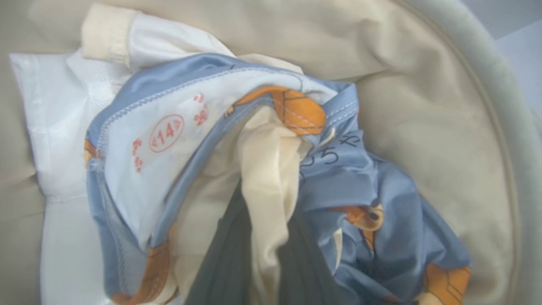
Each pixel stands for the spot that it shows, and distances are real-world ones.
The Euclidean distance from pixel 85,114 to pixel 35,75 measures 3 centimeters.
The nearer to the camera, of pixel 85,114 and pixel 290,55, is pixel 290,55.
As the crow flies, pixel 38,73 to pixel 349,38 is 19 centimeters.
In camera coordinates, pixel 82,259 has a depth of 14 centimeters.
Pixel 35,75 lies at roughly 12 centimeters from the camera.
